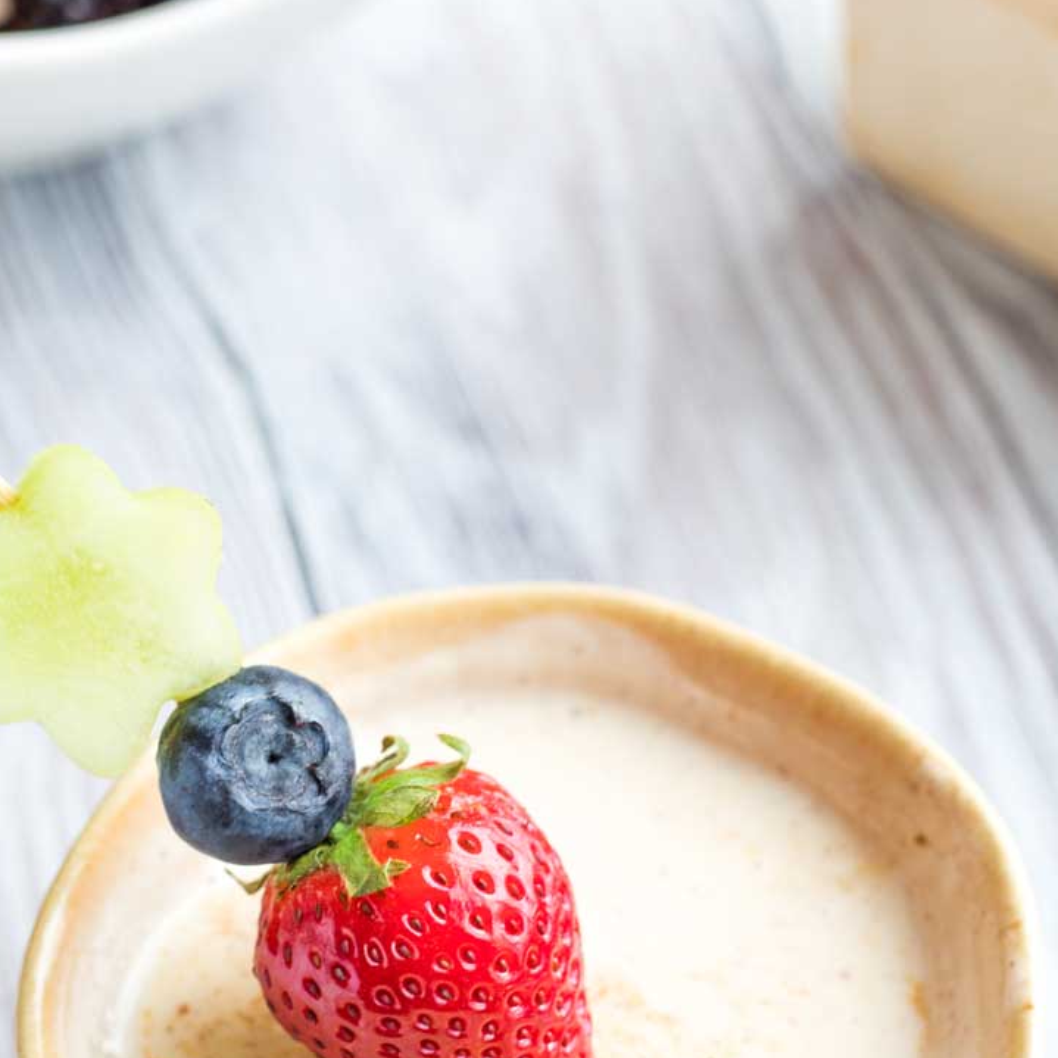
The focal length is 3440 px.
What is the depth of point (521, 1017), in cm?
30.4
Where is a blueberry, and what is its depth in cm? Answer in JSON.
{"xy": [256, 768], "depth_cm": 29.5}
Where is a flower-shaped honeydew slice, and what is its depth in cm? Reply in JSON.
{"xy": [84, 609], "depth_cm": 29.7}
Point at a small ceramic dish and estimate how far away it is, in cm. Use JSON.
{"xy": [832, 773], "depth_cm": 34.1}
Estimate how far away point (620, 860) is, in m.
0.340
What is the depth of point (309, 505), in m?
0.403
